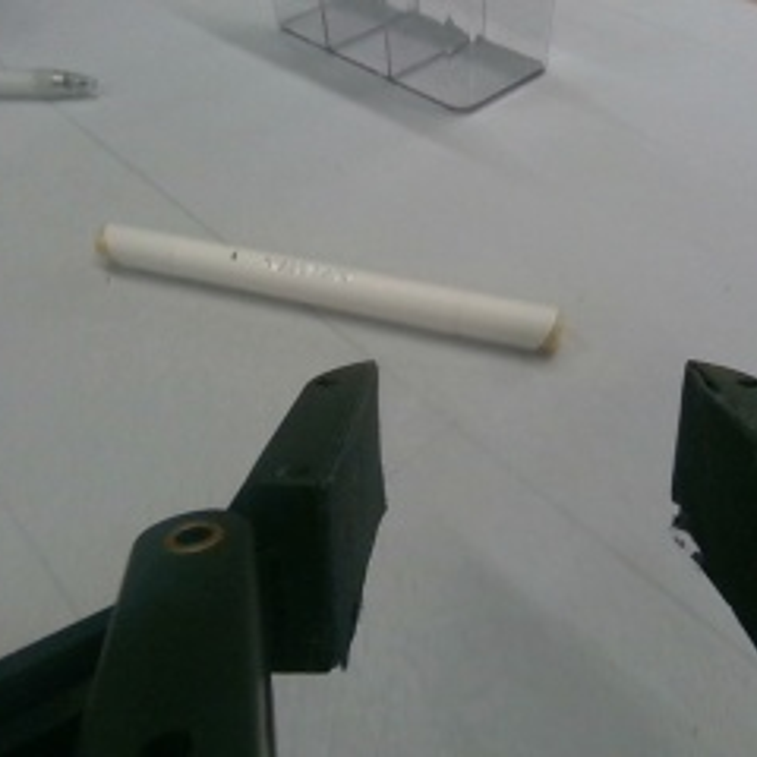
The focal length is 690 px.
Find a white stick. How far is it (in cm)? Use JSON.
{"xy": [332, 285], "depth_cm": 19.8}
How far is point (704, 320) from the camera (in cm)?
20.4
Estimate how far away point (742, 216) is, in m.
0.237
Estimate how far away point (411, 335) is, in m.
0.199
